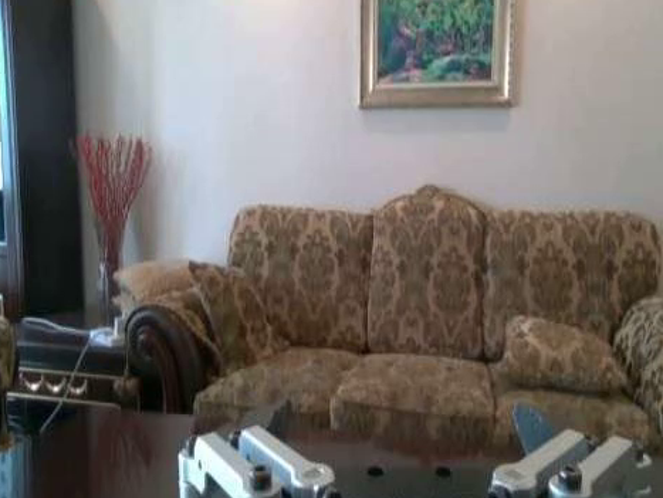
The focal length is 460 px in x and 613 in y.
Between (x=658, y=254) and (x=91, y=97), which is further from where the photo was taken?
(x=91, y=97)

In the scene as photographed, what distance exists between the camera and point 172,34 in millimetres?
2767

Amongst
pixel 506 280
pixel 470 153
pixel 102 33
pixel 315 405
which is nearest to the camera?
pixel 315 405

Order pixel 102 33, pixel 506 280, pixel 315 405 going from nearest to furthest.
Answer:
pixel 315 405 < pixel 506 280 < pixel 102 33

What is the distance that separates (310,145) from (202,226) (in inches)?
29.00

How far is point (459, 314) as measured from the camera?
2033 mm

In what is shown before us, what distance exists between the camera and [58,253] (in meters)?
2.827

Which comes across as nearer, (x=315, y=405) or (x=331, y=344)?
(x=315, y=405)

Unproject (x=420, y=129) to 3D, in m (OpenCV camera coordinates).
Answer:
(0.472, -0.469, 2.405)

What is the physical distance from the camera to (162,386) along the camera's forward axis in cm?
181.6

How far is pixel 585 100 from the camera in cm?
216.3

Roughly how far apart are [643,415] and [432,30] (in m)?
1.652

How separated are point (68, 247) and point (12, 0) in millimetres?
1016

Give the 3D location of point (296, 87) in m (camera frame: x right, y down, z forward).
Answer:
(-0.189, -0.665, 2.579)

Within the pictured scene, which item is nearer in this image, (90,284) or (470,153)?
(470,153)

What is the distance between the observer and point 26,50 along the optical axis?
8.606 feet

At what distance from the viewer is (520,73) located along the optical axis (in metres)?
2.249

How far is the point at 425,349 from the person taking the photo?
2.040 m

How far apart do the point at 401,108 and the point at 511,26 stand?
0.624 meters

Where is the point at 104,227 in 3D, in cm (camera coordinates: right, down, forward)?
(-125.7, -8.7, 269.4)

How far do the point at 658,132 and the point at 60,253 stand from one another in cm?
325.5

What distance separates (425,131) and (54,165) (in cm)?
210.6

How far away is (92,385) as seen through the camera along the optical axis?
201.3 cm
